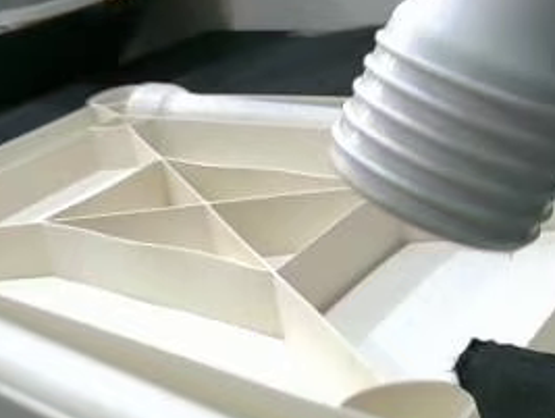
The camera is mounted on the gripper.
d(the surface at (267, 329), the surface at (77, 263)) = 0.123 m
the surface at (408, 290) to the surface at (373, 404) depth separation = 0.115 m
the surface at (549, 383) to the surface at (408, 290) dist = 0.277 m
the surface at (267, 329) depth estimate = 0.347 m
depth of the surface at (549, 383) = 0.090 m
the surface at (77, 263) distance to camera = 0.421 m
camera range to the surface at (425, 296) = 0.361 m
